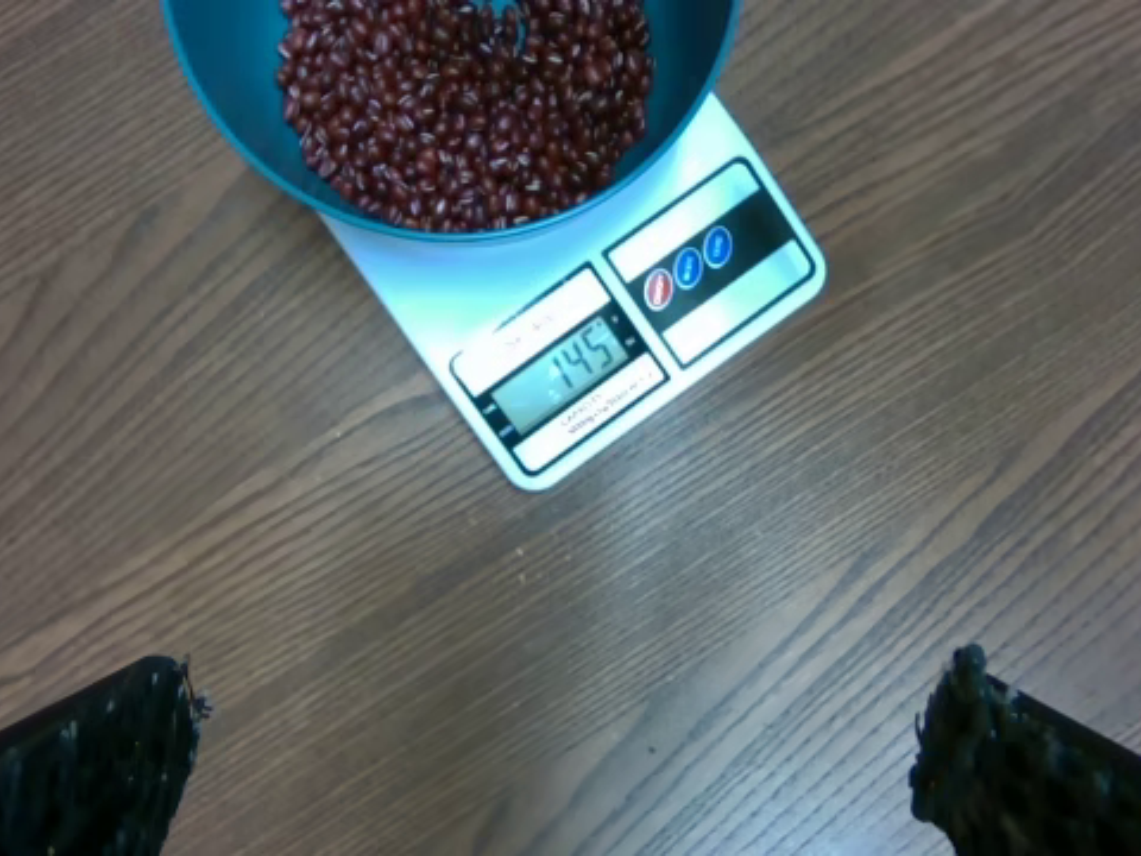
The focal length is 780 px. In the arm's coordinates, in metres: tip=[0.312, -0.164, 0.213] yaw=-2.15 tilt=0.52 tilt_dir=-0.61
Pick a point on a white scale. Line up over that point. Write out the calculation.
White scale: at (571, 322)
Spot straight below the gripper: (558, 546)
Offset right in the picture ≈ 0.004 m
Offset up in the picture ≈ 0.089 m
Picture right, in the arm's axes = (cos(yaw), sin(yaw)) = (cos(-2.15), sin(-2.15)) = (-0.547, -0.837)
Picture up, in the arm's axes = (-sin(yaw), cos(yaw)) = (0.837, -0.547)
Move = offset right × picture right + offset up × picture up = 0.004 × (-0.547, -0.837) + 0.089 × (0.837, -0.547) = (0.072, -0.052) m
Goal = tip + move = (0.312, -0.164) + (0.072, -0.052) = (0.384, -0.216) m
Distance to move = √(0.072² + (-0.052)²) = 0.089 m
Lined up already (within 0.02 m)? 0.089 ≥ 0.02, so no
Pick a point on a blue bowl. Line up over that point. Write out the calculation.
Blue bowl: at (227, 46)
Spot straight below the gripper: (558, 546)
Offset right in the picture ≈ -0.108 m
Offset up in the picture ≈ 0.163 m
Picture right, in the arm's axes = (cos(yaw), sin(yaw)) = (cos(-2.15), sin(-2.15)) = (-0.547, -0.837)
Picture up, in the arm's axes = (-sin(yaw), cos(yaw)) = (0.837, -0.547)
Move = offset right × picture right + offset up × picture up = -0.108 × (-0.547, -0.837) + 0.163 × (0.837, -0.547) = (0.196, 0.001) m
Goal = tip + move = (0.312, -0.164) + (0.196, 0.001) = (0.508, -0.163) m
Distance to move = √(0.196² + 0.001²) = 0.196 m
Lined up already (within 0.02 m)? 0.196 ≥ 0.02, so no
